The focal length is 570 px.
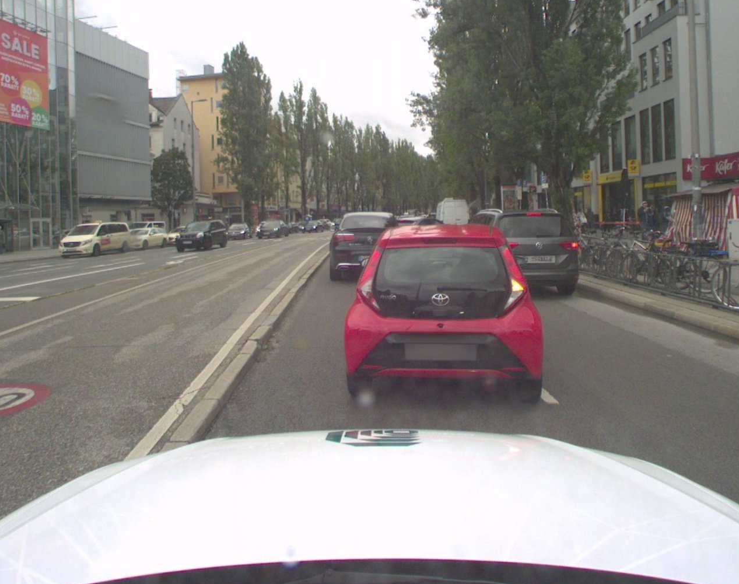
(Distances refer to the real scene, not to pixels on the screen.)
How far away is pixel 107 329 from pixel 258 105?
231ft

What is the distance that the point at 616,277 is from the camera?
1165 cm

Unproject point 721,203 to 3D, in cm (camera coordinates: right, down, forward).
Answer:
(1033, -259, 1651)

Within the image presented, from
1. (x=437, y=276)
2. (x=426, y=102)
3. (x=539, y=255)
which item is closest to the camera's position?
(x=437, y=276)

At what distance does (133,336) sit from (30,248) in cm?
3819

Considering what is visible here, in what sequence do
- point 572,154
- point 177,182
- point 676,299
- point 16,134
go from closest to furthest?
1. point 676,299
2. point 572,154
3. point 16,134
4. point 177,182

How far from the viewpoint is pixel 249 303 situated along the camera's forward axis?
9.34 m

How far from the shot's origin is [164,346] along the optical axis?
665 centimetres

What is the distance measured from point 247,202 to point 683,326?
70.9 metres

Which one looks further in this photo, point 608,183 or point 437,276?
point 608,183

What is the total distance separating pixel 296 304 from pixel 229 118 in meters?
67.4

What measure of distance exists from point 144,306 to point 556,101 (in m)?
22.3

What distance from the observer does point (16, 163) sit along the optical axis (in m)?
37.3

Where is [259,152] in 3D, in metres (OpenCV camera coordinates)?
(-14.56, -18.19, 72.62)

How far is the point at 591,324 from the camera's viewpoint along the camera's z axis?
26.1 ft

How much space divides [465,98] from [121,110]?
40684 millimetres

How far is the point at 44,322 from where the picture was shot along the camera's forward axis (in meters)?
8.26

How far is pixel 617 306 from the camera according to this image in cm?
947

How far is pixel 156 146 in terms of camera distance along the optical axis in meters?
73.3

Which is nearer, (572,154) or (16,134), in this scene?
(572,154)

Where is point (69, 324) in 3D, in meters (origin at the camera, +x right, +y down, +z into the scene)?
(-4.25, 0.42, 8.10)

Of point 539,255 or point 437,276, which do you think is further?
point 539,255

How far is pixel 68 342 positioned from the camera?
6824 millimetres
